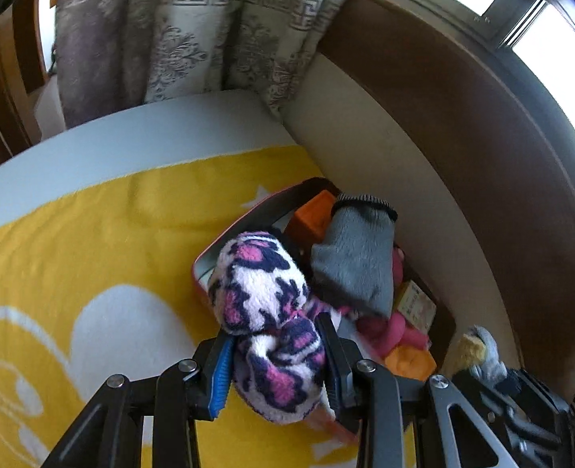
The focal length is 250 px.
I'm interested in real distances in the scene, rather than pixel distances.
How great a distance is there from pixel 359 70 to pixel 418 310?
267mm

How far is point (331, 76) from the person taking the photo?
27.1cm

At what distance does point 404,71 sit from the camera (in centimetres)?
18.0

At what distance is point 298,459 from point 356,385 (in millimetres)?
189

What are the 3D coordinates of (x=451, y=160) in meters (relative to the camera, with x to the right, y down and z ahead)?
(0.145, -0.068, 0.178)

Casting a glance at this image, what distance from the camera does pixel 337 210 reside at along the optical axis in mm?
211

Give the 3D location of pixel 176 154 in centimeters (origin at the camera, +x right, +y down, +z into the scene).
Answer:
(-14.7, -11.0, 29.6)

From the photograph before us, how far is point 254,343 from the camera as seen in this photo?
0.285ft

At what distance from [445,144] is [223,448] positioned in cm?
33.9

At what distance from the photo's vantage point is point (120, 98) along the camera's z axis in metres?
0.36

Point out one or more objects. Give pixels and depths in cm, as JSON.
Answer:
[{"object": "blanket", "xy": [74, 254], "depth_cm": 19.5}]

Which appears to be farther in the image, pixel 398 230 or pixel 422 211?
pixel 398 230

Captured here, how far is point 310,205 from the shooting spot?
23.9 centimetres

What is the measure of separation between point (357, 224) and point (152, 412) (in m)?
0.19

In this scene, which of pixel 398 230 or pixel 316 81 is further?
pixel 316 81

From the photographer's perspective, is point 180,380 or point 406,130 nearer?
point 180,380

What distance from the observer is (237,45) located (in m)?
0.31

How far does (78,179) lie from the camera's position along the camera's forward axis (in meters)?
0.24
